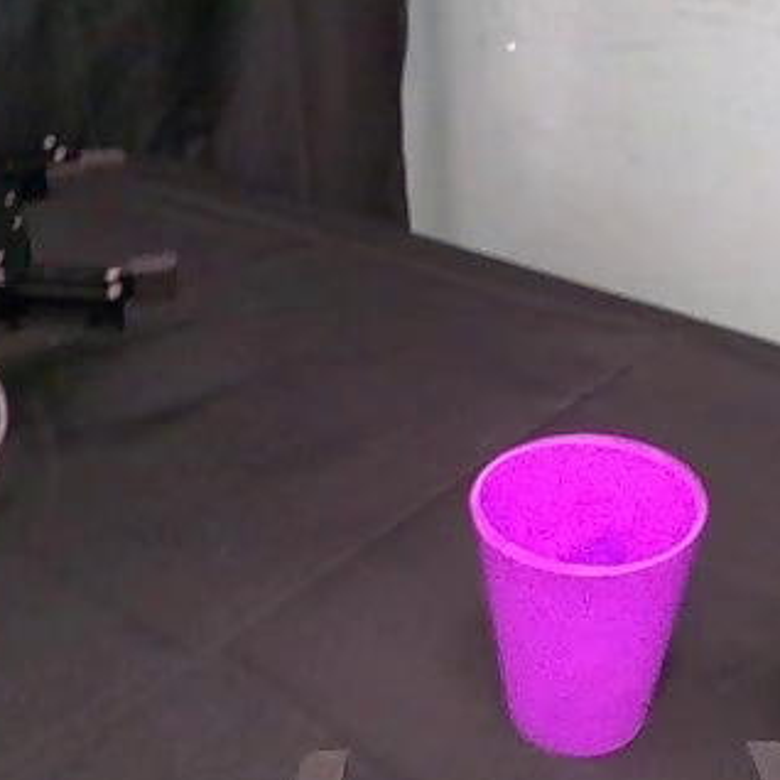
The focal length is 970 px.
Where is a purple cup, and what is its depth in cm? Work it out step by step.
Position in the image: (587, 518)
Edges: (520, 731), (609, 438)
Apparent span = √((609 − 520)² + (731 − 438)²) = 306 px
True span ≈ 9.4 cm
Depth = focal length × true span ÷ apparent span = 970 × 9.4 ÷ 306 = 29.8 cm
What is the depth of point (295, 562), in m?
0.374
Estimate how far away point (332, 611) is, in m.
0.350
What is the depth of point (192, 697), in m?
0.316
